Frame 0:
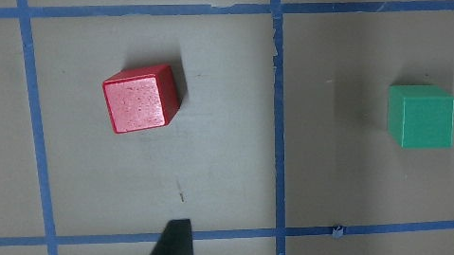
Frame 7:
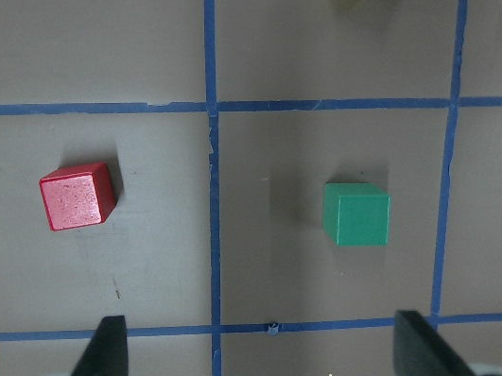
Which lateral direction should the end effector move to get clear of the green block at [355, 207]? Left
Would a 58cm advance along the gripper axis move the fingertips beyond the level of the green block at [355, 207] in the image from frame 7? Yes
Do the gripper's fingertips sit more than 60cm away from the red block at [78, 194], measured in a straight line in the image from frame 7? No
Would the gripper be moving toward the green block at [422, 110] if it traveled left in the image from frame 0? No
